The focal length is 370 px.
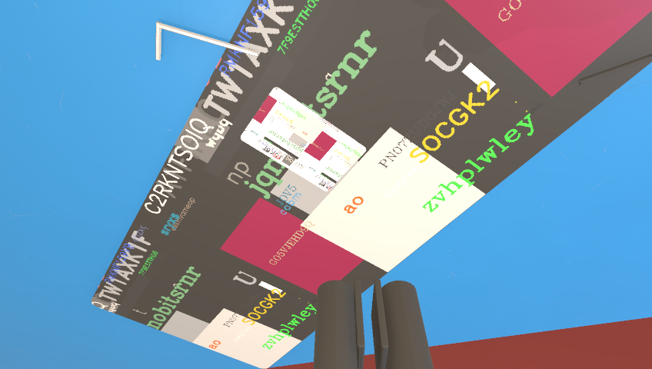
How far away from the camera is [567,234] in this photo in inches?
13.42

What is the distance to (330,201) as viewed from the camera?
0.324m

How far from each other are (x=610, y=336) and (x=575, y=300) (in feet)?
0.922

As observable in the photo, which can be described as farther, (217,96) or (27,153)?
(27,153)

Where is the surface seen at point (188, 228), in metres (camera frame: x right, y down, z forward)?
(-0.130, 0.042, 0.350)

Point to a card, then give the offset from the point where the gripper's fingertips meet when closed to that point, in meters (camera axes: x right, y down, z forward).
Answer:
(301, 140), offset (-0.032, -0.072, 0.167)

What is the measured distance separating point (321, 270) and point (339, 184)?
0.362ft

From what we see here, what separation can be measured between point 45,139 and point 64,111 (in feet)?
0.117

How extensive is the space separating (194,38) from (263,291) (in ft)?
0.872

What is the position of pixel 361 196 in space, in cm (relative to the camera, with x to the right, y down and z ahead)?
(3.1, 1.0, 32.0)

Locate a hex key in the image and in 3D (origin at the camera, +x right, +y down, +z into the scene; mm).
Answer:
(196, 36), at (-85, -97, 243)

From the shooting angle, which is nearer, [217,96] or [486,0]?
[486,0]

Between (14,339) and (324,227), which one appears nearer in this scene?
(324,227)

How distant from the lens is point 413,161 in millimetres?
298

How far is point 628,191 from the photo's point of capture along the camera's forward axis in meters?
0.310

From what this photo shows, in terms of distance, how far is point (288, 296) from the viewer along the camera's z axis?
405 mm

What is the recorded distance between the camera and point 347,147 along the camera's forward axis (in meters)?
0.291

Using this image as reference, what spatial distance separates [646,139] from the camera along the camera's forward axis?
28.1cm

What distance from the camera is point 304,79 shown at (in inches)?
10.26
